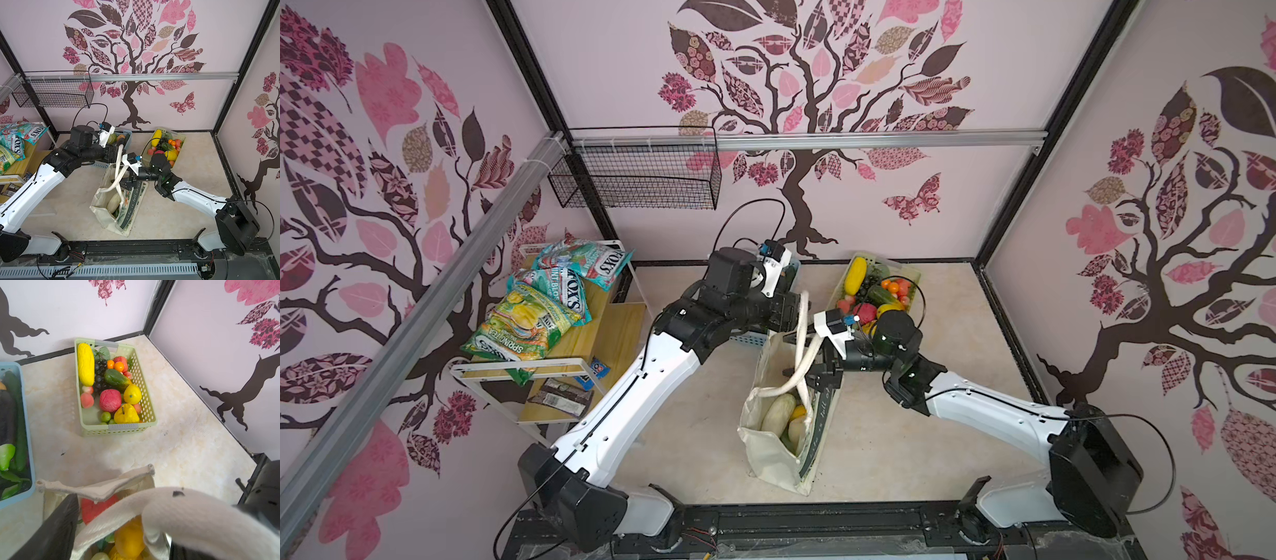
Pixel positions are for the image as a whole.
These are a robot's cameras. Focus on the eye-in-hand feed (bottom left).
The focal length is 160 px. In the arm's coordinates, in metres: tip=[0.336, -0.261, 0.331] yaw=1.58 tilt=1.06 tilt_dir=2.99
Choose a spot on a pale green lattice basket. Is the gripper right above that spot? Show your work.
Pale green lattice basket: pixel (147, 401)
Where the gripper would land: (81, 517)
Gap right in the image ~ 0.151 m
Gap up in the image ~ 0.278 m
Image right, in the arm's axes = (cos(yaw), sin(yaw)) = (cos(1.58), sin(1.58)) = (-0.009, 1.000)
Image up, in the arm's axes = (-sin(yaw), cos(yaw)) = (-1.000, -0.009)
Move = gap right * image right + gap up * image up = 0.151 * (-0.009, 1.000) + 0.278 * (-1.000, -0.009) = (-0.279, 0.148) m
Target = tip + move = (0.336, -0.261) + (-0.279, 0.148) = (0.057, -0.113) m
Length of the move = sqrt((-0.279)**2 + 0.148**2) = 0.316 m
Lined up (within 0.02 m)? 0.316 >= 0.02, so no
